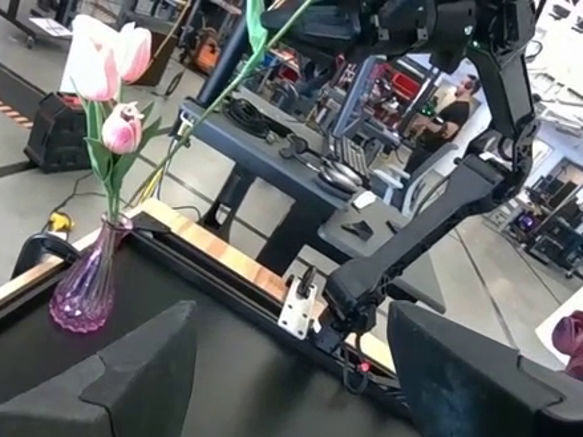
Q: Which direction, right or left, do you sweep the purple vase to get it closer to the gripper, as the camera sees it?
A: right
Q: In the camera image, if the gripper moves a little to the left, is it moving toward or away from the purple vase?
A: toward
